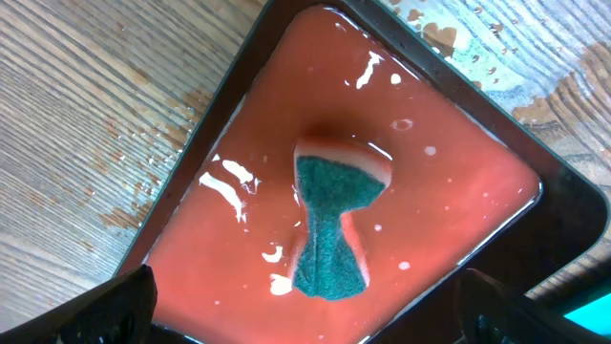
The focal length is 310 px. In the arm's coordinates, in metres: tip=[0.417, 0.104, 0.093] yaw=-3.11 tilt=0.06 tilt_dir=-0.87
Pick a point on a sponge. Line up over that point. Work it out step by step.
Sponge: at (342, 171)
Going straight down, the gripper lands at: (310, 186)
Gap right in the image ≈ 0.016 m
Gap up in the image ≈ 0.008 m
Image right, in the arm's axes = (cos(yaw), sin(yaw)) = (cos(-3.11), sin(-3.11)) = (-1.000, -0.032)
Image up, in the arm's axes = (-sin(yaw), cos(yaw)) = (0.032, -1.000)
Move = gap right × image right + gap up × image up = 0.016 × (-1.000, -0.032) + 0.008 × (0.032, -1.000) = (-0.016, -0.009) m
Goal = tip + move = (0.417, 0.104) + (-0.016, -0.009) = (0.401, 0.095) m
Distance to move = √((-0.016)² + (-0.009)²) = 0.018 m
Lined up already (within 0.02 m)? 0.018 < 0.02, so yes
